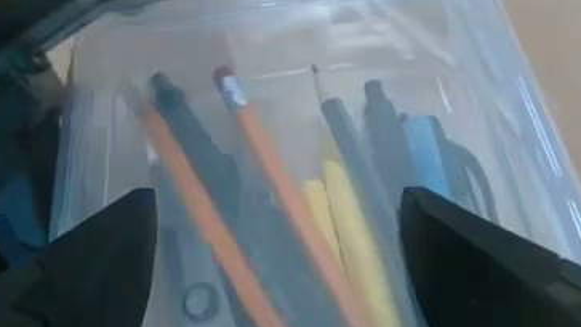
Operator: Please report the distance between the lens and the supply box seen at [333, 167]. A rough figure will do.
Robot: roughly 16 cm
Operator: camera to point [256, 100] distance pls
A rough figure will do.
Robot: roughly 17 cm
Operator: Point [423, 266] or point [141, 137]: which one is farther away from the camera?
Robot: point [141, 137]
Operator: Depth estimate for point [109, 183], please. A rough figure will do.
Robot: roughly 15 cm
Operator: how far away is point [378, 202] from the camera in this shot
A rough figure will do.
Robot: roughly 15 cm
